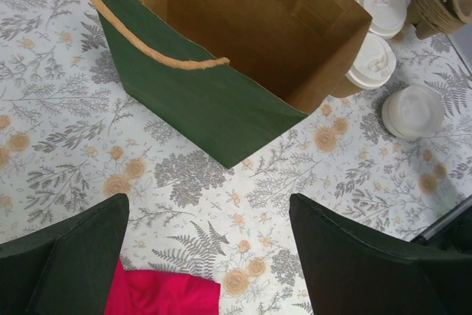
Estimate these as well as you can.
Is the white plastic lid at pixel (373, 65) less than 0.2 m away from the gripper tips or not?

No.

